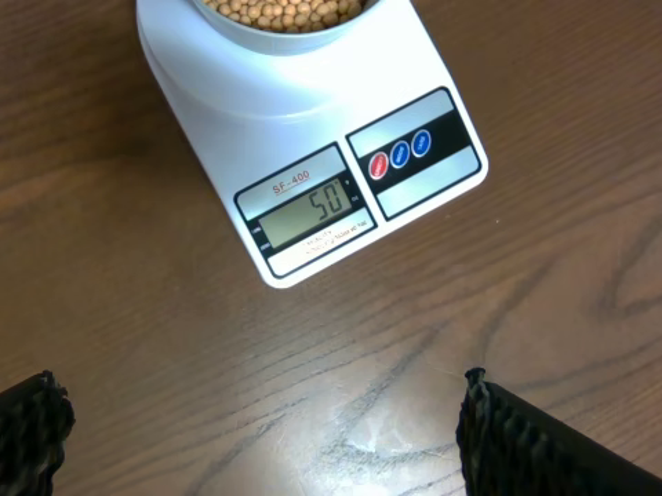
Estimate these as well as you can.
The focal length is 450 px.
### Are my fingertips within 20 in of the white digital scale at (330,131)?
yes

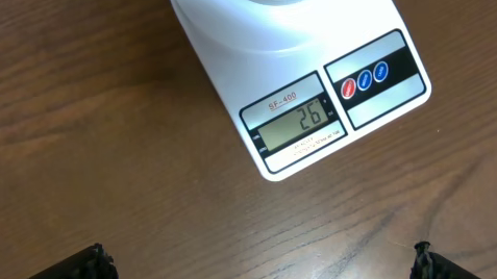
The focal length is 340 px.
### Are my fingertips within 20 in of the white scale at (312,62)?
yes

